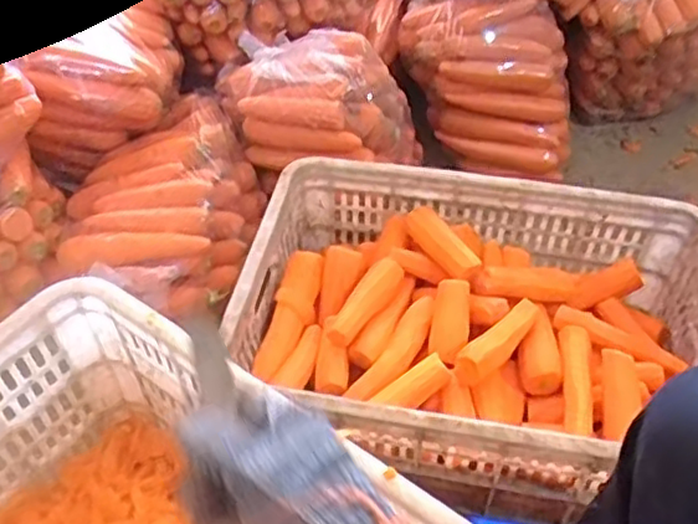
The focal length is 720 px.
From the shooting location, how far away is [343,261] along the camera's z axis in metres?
0.916

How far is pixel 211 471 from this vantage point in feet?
1.120

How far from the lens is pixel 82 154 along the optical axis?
1143 millimetres

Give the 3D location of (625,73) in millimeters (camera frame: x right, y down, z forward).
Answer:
(552, -376, 1432)

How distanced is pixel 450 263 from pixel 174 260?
36.8 cm

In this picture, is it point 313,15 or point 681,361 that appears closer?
point 681,361

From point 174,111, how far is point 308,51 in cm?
23.5

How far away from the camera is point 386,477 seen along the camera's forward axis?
1.951 ft

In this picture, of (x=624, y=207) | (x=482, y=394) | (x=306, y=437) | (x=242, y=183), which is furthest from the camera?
(x=242, y=183)

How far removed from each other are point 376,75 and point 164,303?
1.581 feet

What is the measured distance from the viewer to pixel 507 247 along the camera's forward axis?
0.975 metres

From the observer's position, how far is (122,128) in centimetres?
112.9

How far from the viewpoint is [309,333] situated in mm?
871

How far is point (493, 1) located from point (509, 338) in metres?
0.708

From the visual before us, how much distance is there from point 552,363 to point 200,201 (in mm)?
526

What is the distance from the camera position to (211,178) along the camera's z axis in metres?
1.028

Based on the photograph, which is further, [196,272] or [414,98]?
[414,98]

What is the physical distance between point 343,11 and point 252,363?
658 mm

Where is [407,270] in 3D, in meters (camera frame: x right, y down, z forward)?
(0.076, 0.010, 0.927)

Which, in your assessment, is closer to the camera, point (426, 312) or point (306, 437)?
point (306, 437)

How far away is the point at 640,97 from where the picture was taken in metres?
1.470

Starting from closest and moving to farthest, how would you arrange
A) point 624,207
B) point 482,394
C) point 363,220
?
1. point 482,394
2. point 624,207
3. point 363,220

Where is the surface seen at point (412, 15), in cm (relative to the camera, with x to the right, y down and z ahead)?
(11.6, -44.8, 130.4)
